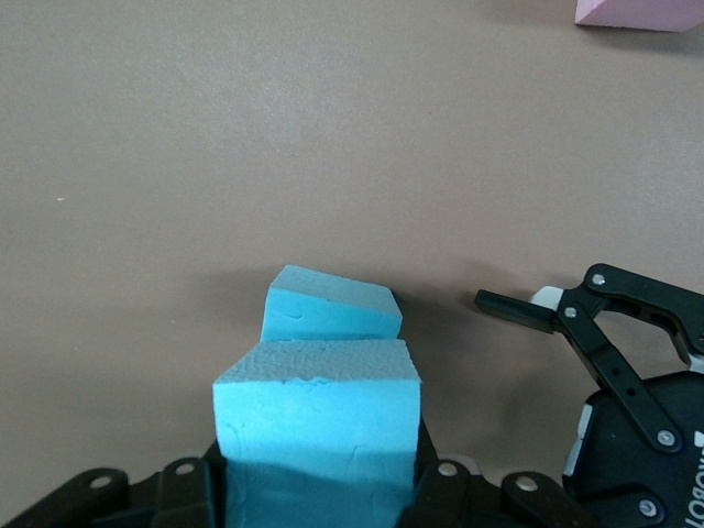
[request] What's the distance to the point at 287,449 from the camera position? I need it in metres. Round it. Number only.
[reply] 0.12
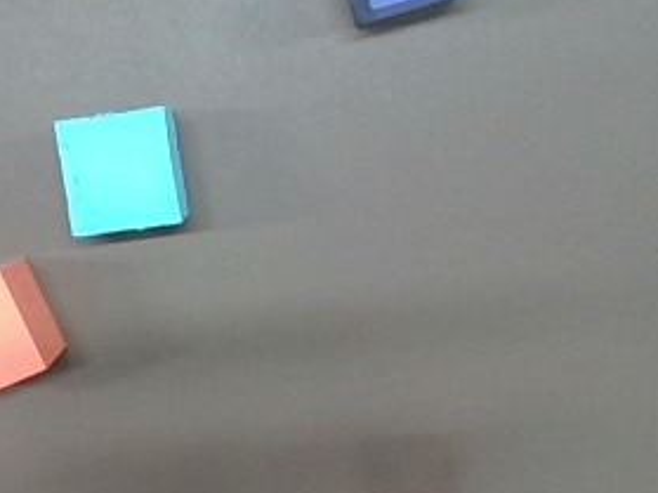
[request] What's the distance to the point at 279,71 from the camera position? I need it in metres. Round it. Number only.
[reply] 0.53
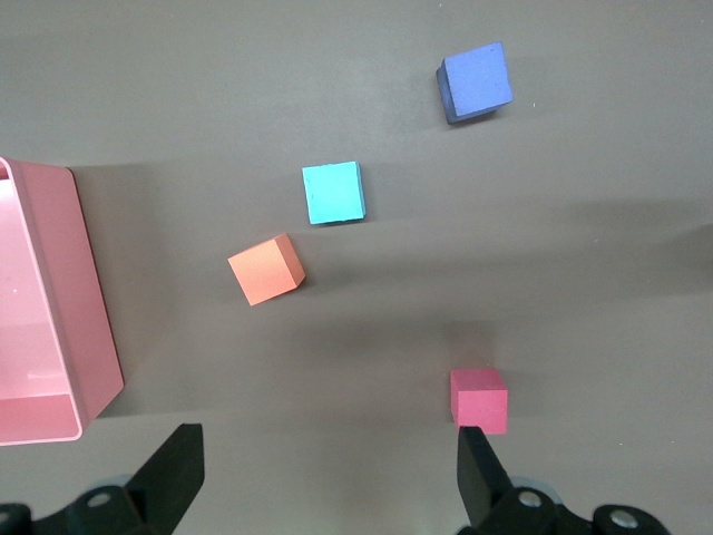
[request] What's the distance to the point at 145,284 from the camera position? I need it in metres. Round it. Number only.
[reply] 0.55
